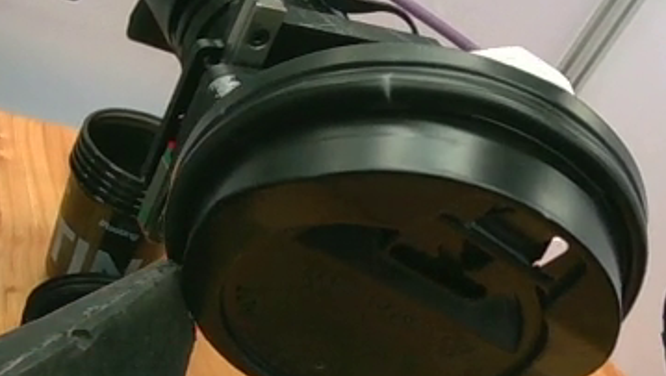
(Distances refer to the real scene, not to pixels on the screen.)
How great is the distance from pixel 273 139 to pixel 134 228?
399mm

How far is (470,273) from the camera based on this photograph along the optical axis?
0.125 meters

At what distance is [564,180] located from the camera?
116 mm

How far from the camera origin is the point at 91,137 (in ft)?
1.720

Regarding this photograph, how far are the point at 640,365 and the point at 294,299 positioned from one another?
2.560 ft

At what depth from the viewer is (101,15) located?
2.448ft

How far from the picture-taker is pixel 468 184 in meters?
0.113

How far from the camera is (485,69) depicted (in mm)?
122

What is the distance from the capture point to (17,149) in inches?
26.37

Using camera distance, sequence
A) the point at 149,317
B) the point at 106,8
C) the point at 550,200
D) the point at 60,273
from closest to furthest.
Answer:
the point at 550,200, the point at 149,317, the point at 60,273, the point at 106,8

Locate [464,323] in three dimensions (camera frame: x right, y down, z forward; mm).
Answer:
(22, 22, 130)

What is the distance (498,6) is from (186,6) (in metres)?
0.668

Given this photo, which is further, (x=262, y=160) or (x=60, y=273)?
(x=60, y=273)

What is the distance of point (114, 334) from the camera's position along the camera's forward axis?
12.3cm

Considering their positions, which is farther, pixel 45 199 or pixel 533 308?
pixel 45 199

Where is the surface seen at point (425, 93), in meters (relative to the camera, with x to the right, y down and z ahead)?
(0.014, -0.014, 0.118)

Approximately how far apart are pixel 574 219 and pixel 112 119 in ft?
1.513

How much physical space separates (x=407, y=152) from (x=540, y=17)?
0.850 metres

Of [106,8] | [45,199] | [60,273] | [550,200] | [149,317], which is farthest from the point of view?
[106,8]

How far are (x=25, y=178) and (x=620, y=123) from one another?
634mm

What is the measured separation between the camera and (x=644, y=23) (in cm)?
90.5

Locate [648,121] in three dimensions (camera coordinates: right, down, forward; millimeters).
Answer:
(365, -77, 876)

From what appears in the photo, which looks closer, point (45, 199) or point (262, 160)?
point (262, 160)
